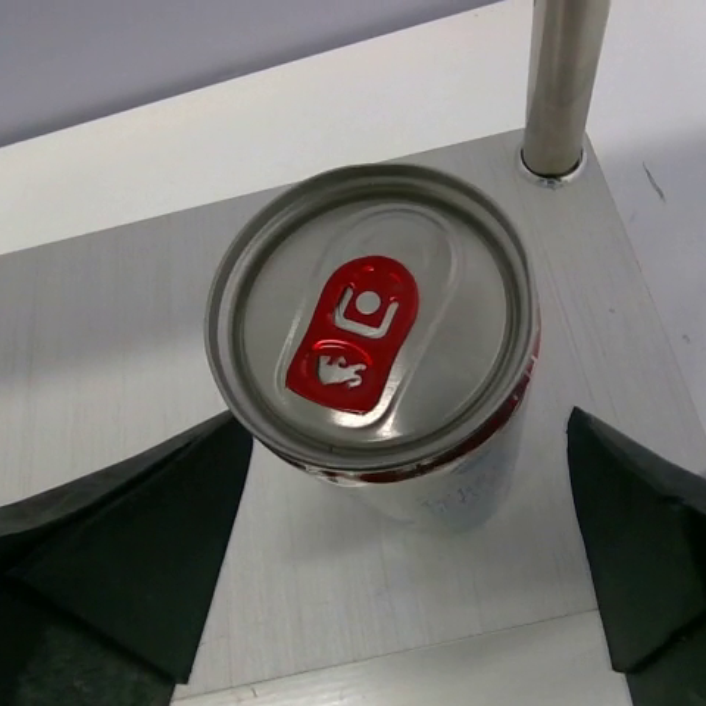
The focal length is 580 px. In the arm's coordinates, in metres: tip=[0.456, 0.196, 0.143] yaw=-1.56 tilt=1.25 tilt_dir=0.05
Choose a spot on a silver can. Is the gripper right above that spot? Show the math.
Silver can: at (374, 315)
Spot straight below the gripper: (406, 421)
Error right in the picture ≈ 0.007 m (as if seen from straight overhead; perspective puts the point's pixel left of the landing spot)
Error up in the picture ≈ 0.000 m
Picture right, in the arm's axes = (cos(yaw), sin(yaw)) = (cos(-1.56), sin(-1.56)) = (0.011, -1.000)
Picture up, in the arm's axes = (-sin(yaw), cos(yaw)) = (1.000, 0.011)
Move = error right × picture right + error up × picture up = 0.007 × (0.011, -1.000) + 0.000 × (1.000, 0.011) = (0.000, -0.007) m
Goal = tip + move = (0.456, 0.196) + (0.000, -0.007) = (0.456, 0.189) m
Length of the move = √(0.000² + (-0.007)²) = 0.007 m
Lined up (within 0.02 m)? 0.007 < 0.02, so yes
